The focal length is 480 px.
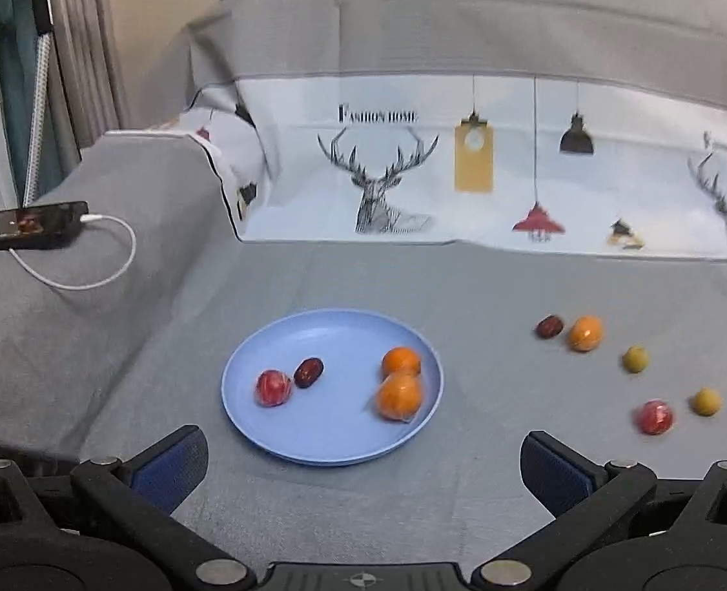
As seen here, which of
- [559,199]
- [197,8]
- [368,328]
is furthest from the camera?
[197,8]

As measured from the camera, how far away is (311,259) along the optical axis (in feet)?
2.154

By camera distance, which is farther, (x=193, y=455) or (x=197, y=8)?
(x=197, y=8)

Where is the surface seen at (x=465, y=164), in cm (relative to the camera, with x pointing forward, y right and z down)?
(73.5, 16.0, -20.8)

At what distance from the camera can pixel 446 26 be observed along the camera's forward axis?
0.684m

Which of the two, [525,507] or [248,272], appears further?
[248,272]

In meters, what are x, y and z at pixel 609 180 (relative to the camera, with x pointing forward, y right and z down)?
(0.688, 0.391, -0.188)

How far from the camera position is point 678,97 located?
624mm

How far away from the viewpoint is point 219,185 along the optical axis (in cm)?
65.5

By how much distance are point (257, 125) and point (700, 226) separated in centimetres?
74.9

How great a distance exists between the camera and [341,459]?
0.355 m

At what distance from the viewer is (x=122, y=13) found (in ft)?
3.063

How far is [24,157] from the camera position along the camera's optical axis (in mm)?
857

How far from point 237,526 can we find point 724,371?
511mm

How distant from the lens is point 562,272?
0.601m

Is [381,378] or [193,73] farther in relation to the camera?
[193,73]

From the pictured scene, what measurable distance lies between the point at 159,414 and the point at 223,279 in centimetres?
24.2

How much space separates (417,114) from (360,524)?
0.623 meters

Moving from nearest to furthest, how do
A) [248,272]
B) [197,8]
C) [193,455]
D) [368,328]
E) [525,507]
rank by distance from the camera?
[193,455] → [525,507] → [368,328] → [248,272] → [197,8]

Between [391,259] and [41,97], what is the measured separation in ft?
2.326

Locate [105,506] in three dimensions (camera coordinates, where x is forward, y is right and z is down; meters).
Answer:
(0.069, -0.045, 0.036)

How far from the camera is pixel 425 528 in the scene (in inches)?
12.59

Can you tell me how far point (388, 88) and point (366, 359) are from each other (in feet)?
1.571
